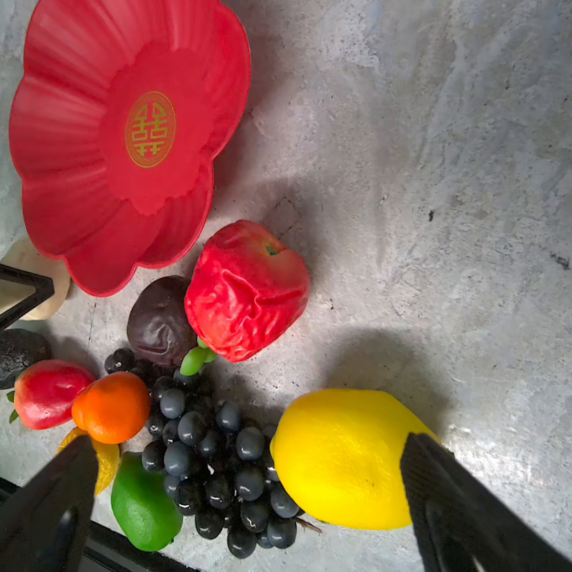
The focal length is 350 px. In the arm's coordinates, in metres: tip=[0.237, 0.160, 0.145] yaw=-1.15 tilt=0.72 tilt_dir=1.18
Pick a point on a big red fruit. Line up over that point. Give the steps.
Big red fruit: pixel (246, 297)
Going straight down, the gripper lands at: (365, 347)
Gap right in the picture ≈ -0.046 m
Gap up in the picture ≈ 0.032 m
Picture right, in the arm's axes = (cos(yaw), sin(yaw)) = (cos(-1.15), sin(-1.15)) = (0.408, -0.913)
Picture up, in the arm's axes = (-sin(yaw), cos(yaw)) = (0.913, 0.408)
Move = gap right × picture right + gap up × picture up = -0.046 × (0.408, -0.913) + 0.032 × (0.913, 0.408) = (0.010, 0.055) m
Target = tip + move = (0.237, 0.160) + (0.010, 0.055) = (0.247, 0.215) m
Distance to move = √(0.010² + 0.055²) = 0.056 m
Lined up before moving (within 0.02 m)? 0.056 ≥ 0.02, so no
